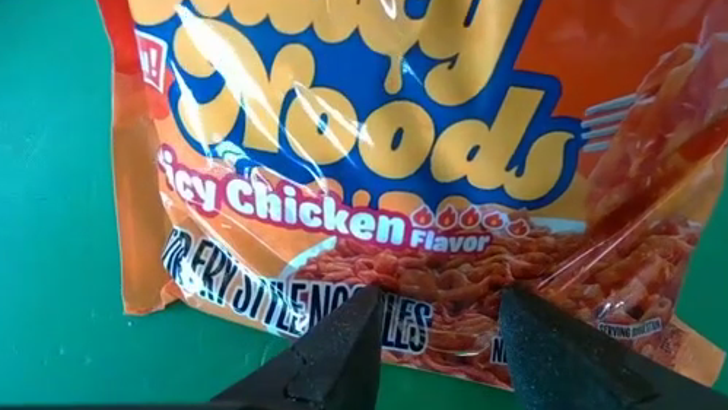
Question: What margin of depth does the point at (95, 336) have over the point at (671, 114)? Use centimeters.
Answer: 5.3 cm

Question: Let me know whether the point at (228, 282) is farther from the camera than 16 cm. Answer yes or no.
Answer: no

Question: The point at (574, 383) nearer to the lens than the point at (226, 136)? Answer yes or no.
Answer: yes

Question: Depth reading at the point at (221, 28)? Use centimeters.
Answer: 7.9 cm

Question: What is the true 3D distance from the point at (228, 282) to the point at (221, 28)? Use centimeters.
Answer: 5.7 cm

Question: Camera-to-point at (422, 256) range? Use centimeters.
Answer: 9.2 cm

